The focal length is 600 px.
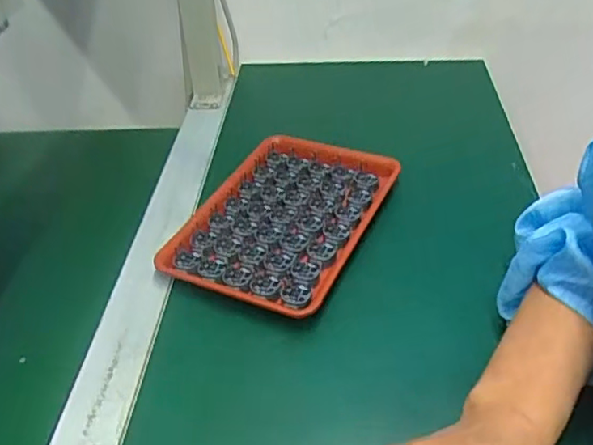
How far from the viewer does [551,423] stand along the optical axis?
347mm

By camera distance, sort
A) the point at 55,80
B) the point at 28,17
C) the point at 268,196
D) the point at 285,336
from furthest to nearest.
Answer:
the point at 55,80, the point at 28,17, the point at 268,196, the point at 285,336

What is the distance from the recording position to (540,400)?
1.158 feet

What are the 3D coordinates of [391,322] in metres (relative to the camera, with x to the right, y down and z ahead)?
(0.077, 0.081, 0.491)

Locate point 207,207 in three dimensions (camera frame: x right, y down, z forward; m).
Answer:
(-0.085, -0.014, 0.573)

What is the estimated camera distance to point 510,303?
1.489ft

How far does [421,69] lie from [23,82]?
63.1 centimetres

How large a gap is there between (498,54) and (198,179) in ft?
1.56

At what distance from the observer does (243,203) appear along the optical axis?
1.957 feet

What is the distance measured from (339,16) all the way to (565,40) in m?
0.33

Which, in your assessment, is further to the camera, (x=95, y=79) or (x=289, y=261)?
(x=95, y=79)

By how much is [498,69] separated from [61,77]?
2.191ft

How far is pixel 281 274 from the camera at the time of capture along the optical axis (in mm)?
518

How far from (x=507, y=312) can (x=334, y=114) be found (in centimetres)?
47.4

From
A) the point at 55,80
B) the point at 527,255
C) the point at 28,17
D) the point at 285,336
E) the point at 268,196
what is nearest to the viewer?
the point at 527,255

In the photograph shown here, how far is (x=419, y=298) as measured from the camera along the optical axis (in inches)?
19.99

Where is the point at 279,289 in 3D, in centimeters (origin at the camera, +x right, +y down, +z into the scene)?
(-1.4, 5.6, 50.5)

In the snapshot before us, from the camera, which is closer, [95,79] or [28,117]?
[95,79]

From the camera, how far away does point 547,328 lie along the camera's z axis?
0.39 m

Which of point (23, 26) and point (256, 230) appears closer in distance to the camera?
point (256, 230)

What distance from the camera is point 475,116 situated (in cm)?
86.5

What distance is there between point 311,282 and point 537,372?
0.20m

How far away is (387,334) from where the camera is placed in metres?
0.49
